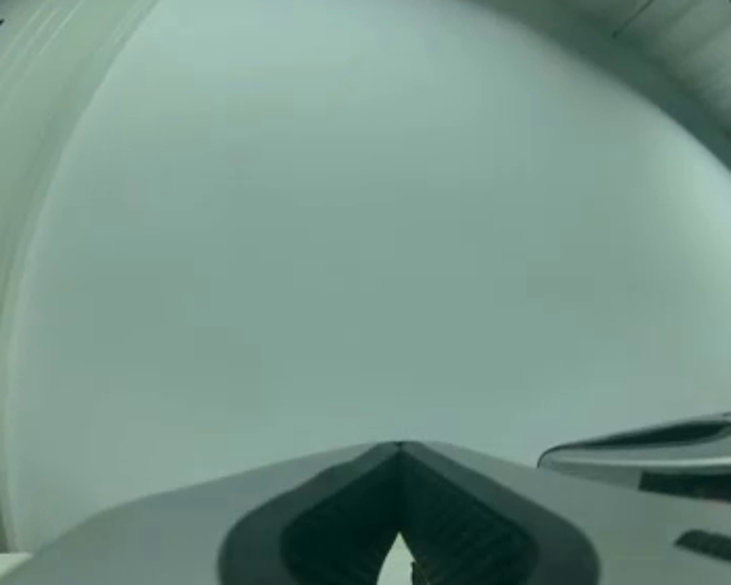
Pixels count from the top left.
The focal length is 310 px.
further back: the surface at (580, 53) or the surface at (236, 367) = The surface at (580, 53).
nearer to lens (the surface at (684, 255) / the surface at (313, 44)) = The surface at (313, 44).
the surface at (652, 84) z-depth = 94.6 cm.
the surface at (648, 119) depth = 83.9 cm.
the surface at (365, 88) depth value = 55.7 cm.
